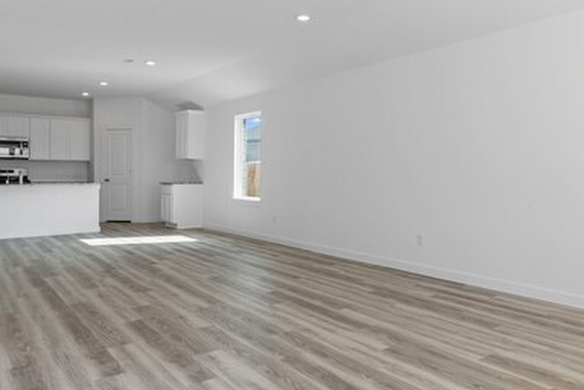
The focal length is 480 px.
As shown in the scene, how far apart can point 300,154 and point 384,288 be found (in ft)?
9.58

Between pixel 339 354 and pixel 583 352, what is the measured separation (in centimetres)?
146

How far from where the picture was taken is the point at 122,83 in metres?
8.64

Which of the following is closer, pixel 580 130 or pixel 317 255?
pixel 580 130

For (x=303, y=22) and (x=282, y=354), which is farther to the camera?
(x=303, y=22)

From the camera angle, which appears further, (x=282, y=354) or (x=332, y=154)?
(x=332, y=154)

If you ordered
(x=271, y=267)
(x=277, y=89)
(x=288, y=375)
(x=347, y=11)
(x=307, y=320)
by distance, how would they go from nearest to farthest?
(x=288, y=375), (x=307, y=320), (x=347, y=11), (x=271, y=267), (x=277, y=89)

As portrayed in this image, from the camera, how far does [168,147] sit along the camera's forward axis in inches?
424

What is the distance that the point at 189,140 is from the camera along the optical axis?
9400 mm

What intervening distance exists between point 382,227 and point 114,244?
407cm

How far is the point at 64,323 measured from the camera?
3416mm

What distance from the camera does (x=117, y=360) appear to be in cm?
274

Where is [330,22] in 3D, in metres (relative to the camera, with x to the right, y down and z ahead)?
(0.41, -1.84, 4.95)

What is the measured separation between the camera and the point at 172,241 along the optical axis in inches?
298

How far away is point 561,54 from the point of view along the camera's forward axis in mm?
3849

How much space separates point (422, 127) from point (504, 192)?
1173mm

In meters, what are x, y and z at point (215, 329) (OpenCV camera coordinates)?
(-0.51, 0.90, 3.28)

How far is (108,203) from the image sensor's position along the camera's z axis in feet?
34.5

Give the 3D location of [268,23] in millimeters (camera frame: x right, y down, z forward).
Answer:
(-253, -1864, 5085)

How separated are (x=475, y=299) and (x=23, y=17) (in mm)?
5244

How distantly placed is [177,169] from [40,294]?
6.81 m

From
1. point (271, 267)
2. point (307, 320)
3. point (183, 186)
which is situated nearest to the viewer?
point (307, 320)

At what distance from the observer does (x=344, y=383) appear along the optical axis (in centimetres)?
244
